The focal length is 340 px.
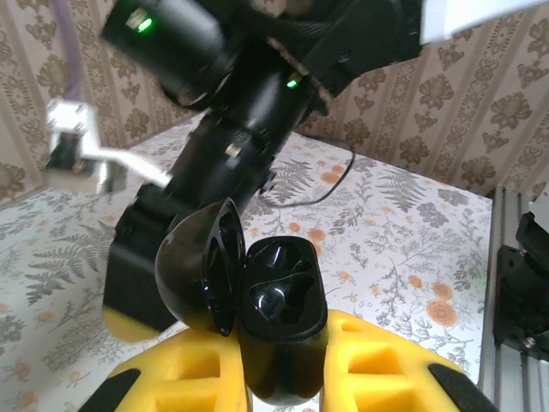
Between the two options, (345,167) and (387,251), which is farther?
(345,167)

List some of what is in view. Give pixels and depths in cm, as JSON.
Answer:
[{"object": "charging case", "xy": [280, 313], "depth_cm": 7.9}]

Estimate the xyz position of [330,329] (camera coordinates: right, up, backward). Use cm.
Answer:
(1.2, -2.8, -7.6)

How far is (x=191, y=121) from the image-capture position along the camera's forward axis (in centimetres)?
83.5

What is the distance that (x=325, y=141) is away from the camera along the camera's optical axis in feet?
2.876

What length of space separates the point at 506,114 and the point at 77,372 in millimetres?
801

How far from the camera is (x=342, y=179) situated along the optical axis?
0.685 m

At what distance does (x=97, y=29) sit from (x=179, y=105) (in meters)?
0.534

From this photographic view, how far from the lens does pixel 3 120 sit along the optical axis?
52.1 cm

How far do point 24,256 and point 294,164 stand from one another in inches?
19.35

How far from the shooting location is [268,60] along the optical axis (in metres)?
0.203

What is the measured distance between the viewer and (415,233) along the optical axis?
0.575m

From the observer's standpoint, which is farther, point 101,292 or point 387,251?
point 387,251

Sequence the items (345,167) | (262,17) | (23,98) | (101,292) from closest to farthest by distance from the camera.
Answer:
1. (262,17)
2. (101,292)
3. (23,98)
4. (345,167)

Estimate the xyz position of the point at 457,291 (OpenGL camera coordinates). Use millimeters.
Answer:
(262, -123, -482)

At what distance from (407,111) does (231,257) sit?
2.436ft

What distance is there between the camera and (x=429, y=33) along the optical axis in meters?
0.190

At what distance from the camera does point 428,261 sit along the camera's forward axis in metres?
0.524
